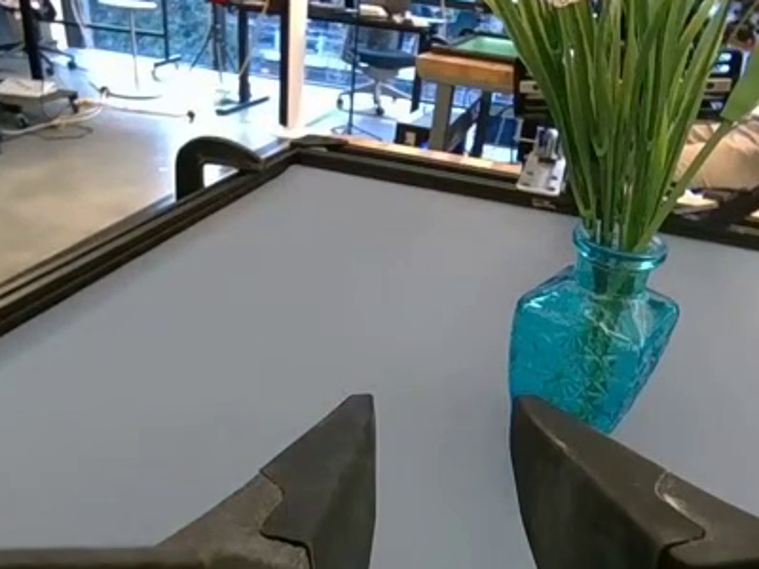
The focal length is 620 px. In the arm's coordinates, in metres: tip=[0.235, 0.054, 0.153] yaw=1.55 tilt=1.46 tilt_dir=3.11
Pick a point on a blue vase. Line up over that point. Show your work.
Blue vase: pixel (591, 332)
Spot straight below the gripper: below the image
Error right in the image ≈ 0.095 m
Error up in the image ≈ 0.176 m
Image right, in the arm's axes = (cos(yaw), sin(yaw)) = (cos(1.55), sin(1.55)) = (0.021, 1.000)
Image up, in the arm's axes = (-sin(yaw), cos(yaw)) = (-1.000, 0.021)
Move = error right × image right + error up × image up = 0.095 × (0.021, 1.000) + 0.176 × (-1.000, 0.021) = (-0.174, 0.099) m
New position = tip + move = (0.235, 0.054) + (-0.174, 0.099) = (0.061, 0.153) m
Length of the move = √((-0.174)² + 0.099²) = 0.200 m
Lined up before moving (within 0.02 m)? 0.200 ≥ 0.02, so no
